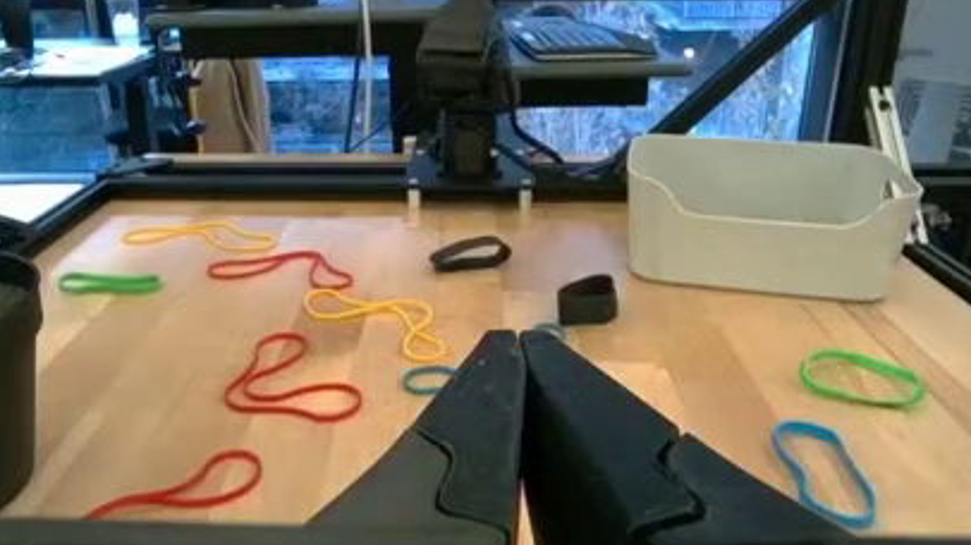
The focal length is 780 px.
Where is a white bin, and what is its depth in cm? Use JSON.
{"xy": [733, 199], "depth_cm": 66.2}
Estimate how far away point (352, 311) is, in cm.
53.7
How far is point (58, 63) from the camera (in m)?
2.02
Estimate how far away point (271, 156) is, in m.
0.88
